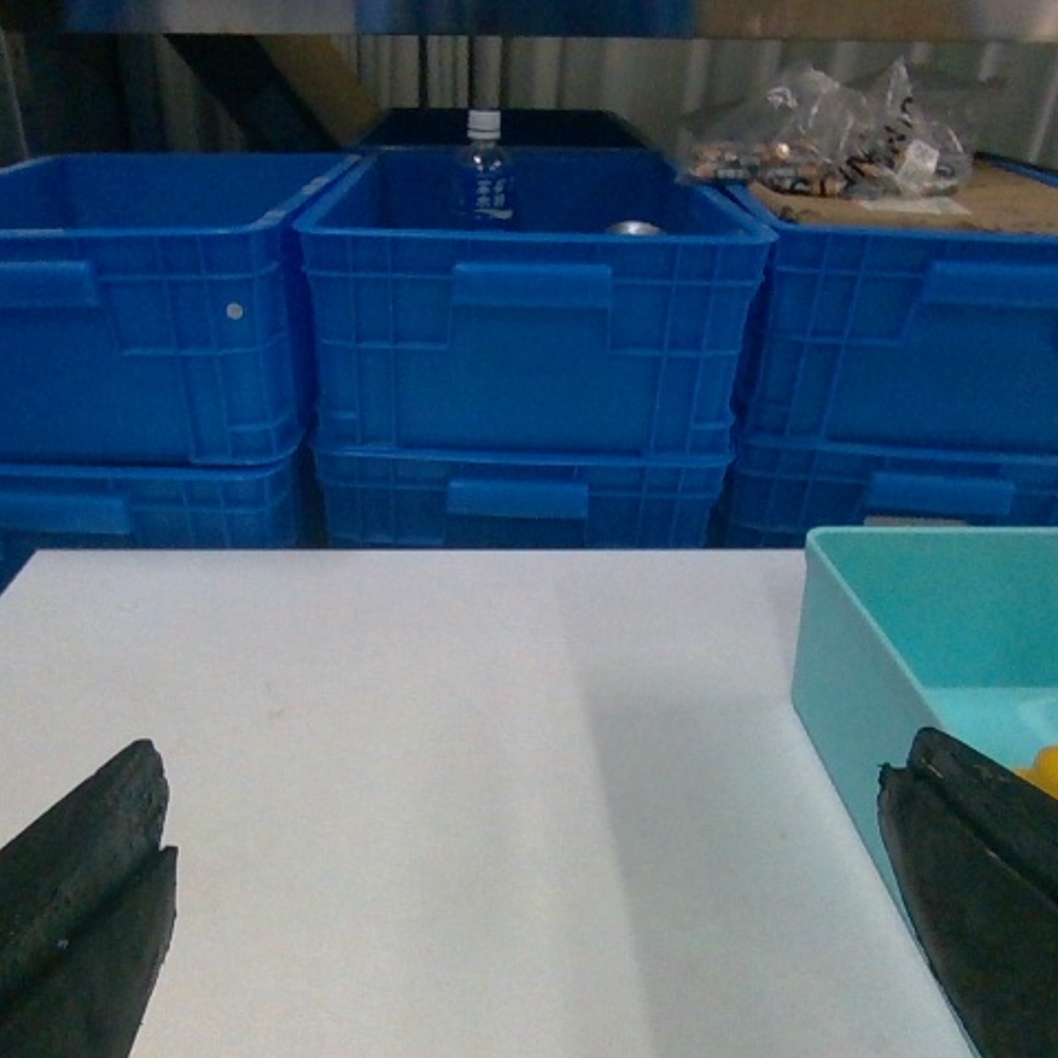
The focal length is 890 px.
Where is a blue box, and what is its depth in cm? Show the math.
Location: (406, 497)
Edges: (324, 496), (712, 502)
Apparent size = sqrt((712 - 324)^2 + (502 - 496)^2) = 388 px
Real size ≈ 29.3 cm
Distance = focal length * real size / apparent size = 890 * 29.3 / 388 = 67.2 cm
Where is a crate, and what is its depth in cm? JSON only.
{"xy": [78, 307], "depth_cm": 56.0}
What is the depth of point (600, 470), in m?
0.652
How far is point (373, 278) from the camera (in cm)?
59.0
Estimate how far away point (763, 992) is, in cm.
34.2
